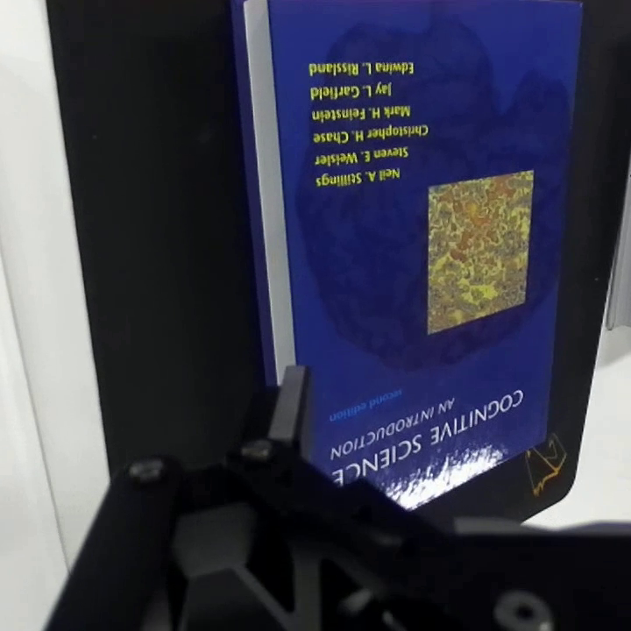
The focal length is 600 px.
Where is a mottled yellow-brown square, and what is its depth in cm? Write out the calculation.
Location: (479, 209)
Edges: (479, 318), (480, 179)
Size in the image = √((480 − 479)² + (318 − 179)²) = 139 px
Real size ≈ 7.3 cm
Distance from the camera = focal length × real size / size in the image = 600 × 7.3 / 139 = 31.5 cm
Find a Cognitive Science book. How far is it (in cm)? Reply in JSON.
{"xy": [409, 95], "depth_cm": 25.6}
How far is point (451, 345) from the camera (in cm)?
31.4
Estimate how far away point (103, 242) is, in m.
0.240
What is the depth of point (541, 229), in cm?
33.2
